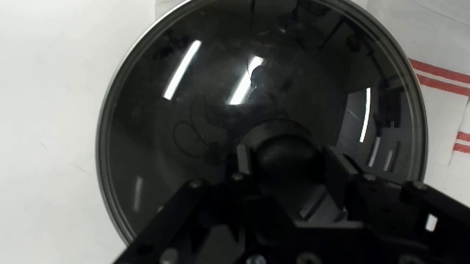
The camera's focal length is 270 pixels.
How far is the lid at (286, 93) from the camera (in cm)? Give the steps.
Actual size ≈ 24.4 cm
Edge pixels: (97, 134), (410, 67)
Size in pixels = √((410 - 97)² + (134 - 67)²) = 320 px
Depth = focal length · actual size / size in pixels = 270 · 24.4 / 320 = 20.6 cm
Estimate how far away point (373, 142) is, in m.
0.230
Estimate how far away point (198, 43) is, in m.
0.215
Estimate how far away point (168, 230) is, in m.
0.091
